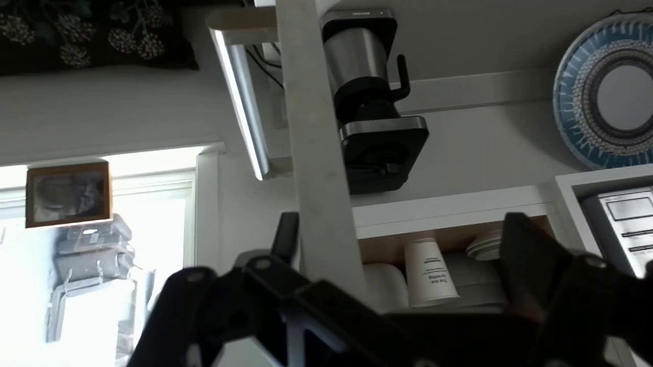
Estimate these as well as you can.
From the point of view of a person staring straight into this camera, is the cup toward their right or left?
=> left
Suppose a toy car drives from the cup straight to the photo's left side. Does it have to cross the middle of the photo?
=> yes
